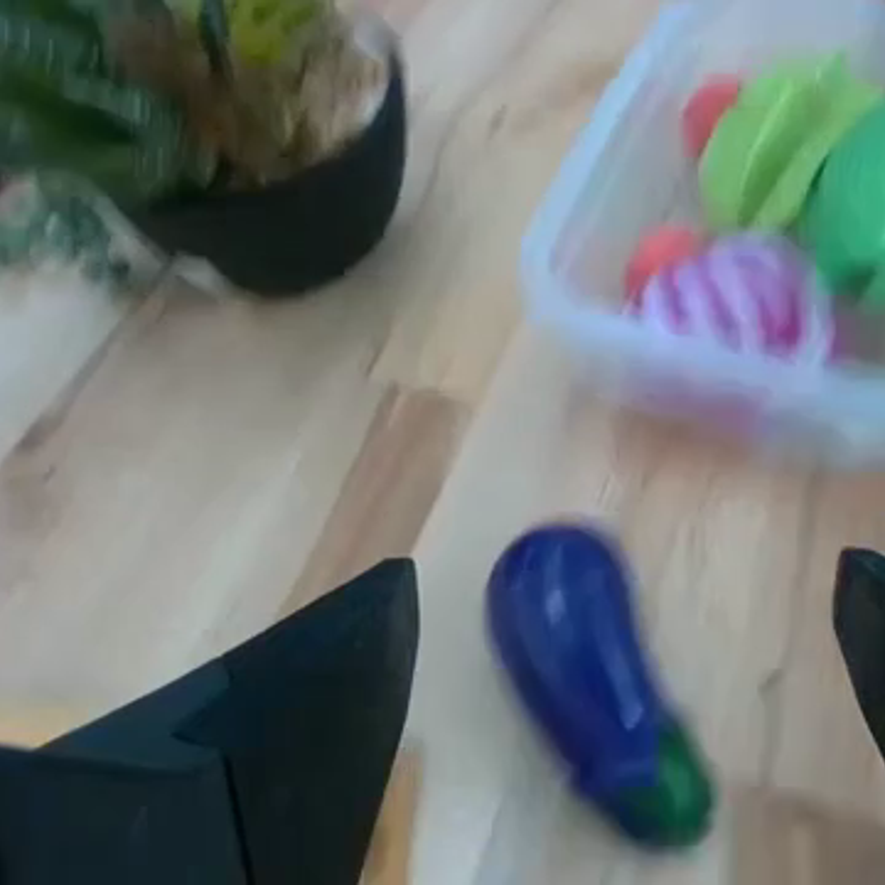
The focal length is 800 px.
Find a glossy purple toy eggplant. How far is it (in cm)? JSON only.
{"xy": [591, 677], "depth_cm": 16.7}
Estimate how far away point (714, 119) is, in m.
0.283
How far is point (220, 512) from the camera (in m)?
0.225
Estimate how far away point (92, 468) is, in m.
0.236
